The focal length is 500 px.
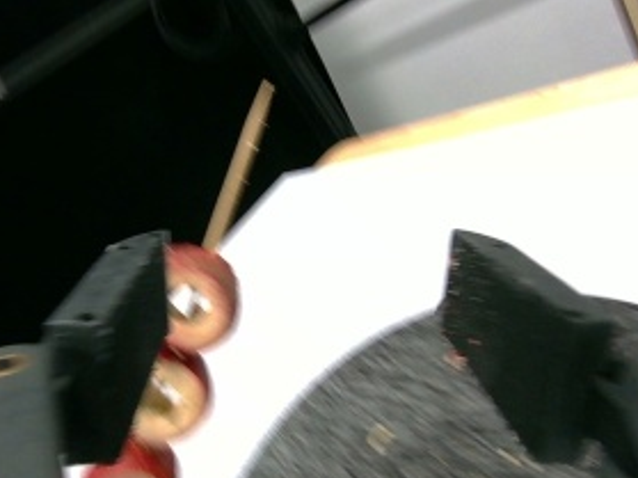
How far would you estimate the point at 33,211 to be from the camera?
1145 mm

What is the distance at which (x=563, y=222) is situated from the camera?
0.943 ft

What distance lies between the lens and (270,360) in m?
0.343

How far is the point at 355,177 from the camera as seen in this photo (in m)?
0.522

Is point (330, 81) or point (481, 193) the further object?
point (330, 81)

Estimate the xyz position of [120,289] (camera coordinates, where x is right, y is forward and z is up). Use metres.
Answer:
(-0.032, 0.076, -0.008)

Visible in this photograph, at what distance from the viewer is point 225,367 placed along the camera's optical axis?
37.0 centimetres

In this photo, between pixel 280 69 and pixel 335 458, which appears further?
pixel 280 69

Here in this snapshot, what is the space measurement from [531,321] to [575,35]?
155.8 centimetres

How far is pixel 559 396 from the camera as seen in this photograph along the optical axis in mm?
73

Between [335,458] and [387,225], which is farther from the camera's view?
[387,225]

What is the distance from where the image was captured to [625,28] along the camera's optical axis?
133.0 cm

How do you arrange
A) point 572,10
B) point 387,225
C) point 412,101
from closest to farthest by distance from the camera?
point 387,225 → point 572,10 → point 412,101

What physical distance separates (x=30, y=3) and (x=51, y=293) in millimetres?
722

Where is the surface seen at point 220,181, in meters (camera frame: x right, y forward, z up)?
(-0.305, 1.508, 0.176)

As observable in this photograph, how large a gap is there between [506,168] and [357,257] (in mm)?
122

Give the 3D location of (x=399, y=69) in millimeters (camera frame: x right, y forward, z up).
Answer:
(266, 1716, 574)

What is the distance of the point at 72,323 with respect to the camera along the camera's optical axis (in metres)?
0.067

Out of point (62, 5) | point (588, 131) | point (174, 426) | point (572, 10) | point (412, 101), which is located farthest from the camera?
point (412, 101)

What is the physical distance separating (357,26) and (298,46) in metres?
0.286

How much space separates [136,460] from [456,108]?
169.9 cm

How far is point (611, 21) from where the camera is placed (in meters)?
1.331

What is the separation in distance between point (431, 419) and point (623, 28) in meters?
1.453
